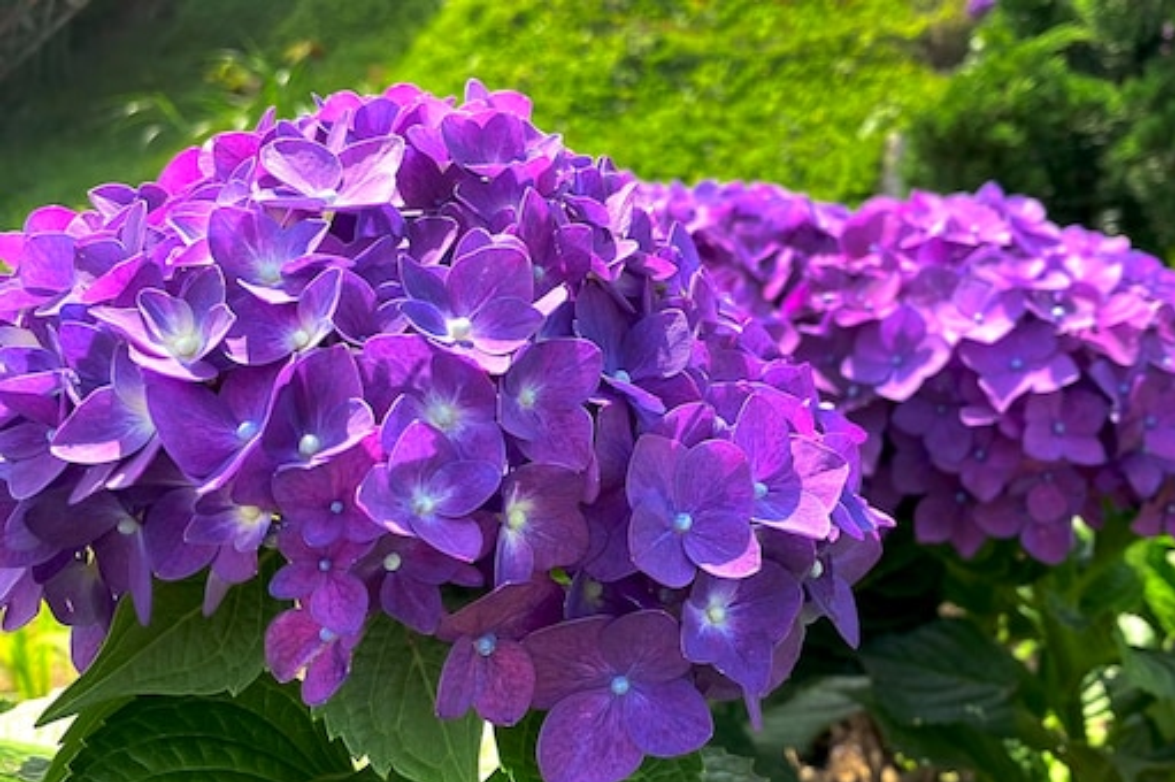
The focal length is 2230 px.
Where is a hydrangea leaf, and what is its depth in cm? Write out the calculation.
Pixel: (175, 649)
Edges: (40, 716), (279, 606)
Span in the image = sqrt((279 - 40)^2 + (716 - 606)^2) = 263 px
Actual span: about 6.0 cm
Depth = focal length * actual span / span in the image = 2230 * 6.0 / 263 = 50.9 cm
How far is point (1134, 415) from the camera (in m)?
0.712
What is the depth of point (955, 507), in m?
0.729
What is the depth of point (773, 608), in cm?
49.8
